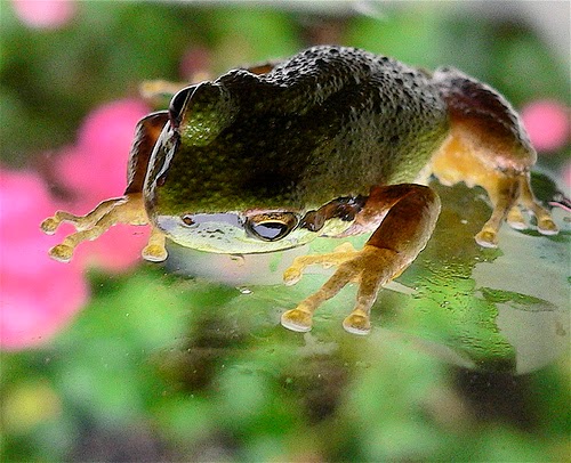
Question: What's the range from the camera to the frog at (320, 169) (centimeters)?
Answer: Roughly 9 cm.

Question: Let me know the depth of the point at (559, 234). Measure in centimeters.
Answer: Roughly 11 cm.

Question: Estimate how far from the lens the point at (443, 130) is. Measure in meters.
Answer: About 0.11 m.

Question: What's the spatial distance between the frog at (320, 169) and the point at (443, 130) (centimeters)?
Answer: Somewhere around 2 cm.

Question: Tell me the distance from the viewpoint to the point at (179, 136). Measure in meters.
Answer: The camera is 0.09 m from the point at (179, 136).

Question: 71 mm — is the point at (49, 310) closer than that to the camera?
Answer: no

